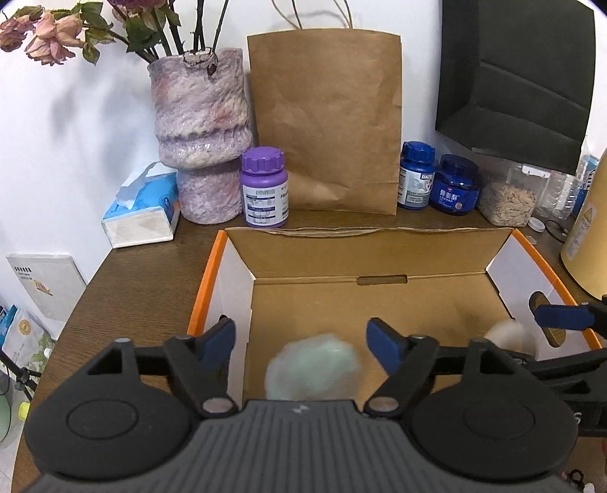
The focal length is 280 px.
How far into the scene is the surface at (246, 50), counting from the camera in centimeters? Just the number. 33.0
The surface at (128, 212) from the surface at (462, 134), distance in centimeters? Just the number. 46.9
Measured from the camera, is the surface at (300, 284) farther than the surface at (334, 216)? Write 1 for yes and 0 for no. 0
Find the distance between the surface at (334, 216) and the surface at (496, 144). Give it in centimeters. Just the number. 26.1
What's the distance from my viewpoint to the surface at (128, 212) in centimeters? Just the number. 32.5
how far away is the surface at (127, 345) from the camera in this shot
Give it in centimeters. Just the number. 8.2
